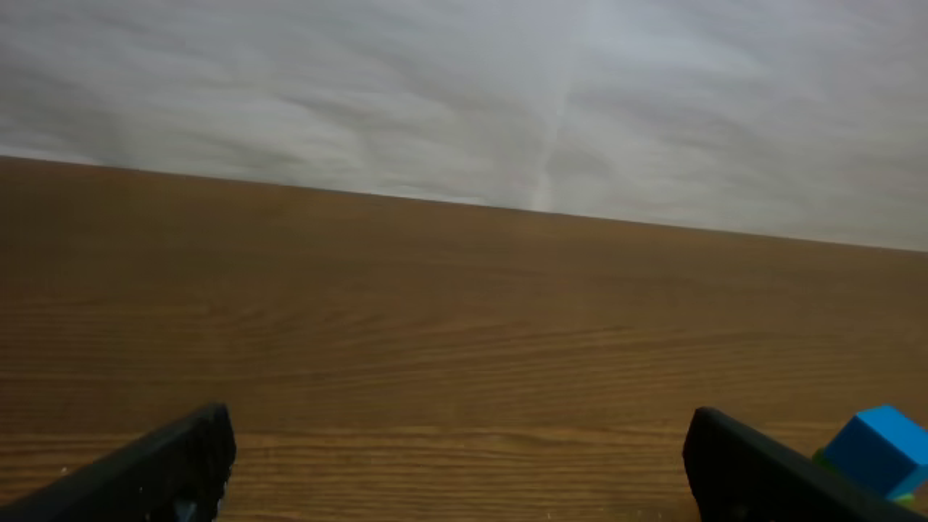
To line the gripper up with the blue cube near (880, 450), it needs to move 190 mm right.
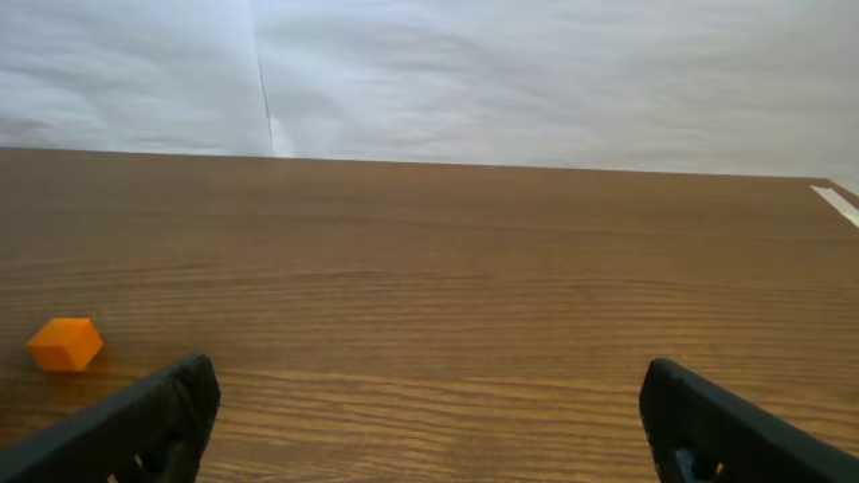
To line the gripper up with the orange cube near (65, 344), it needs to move 252 mm left.
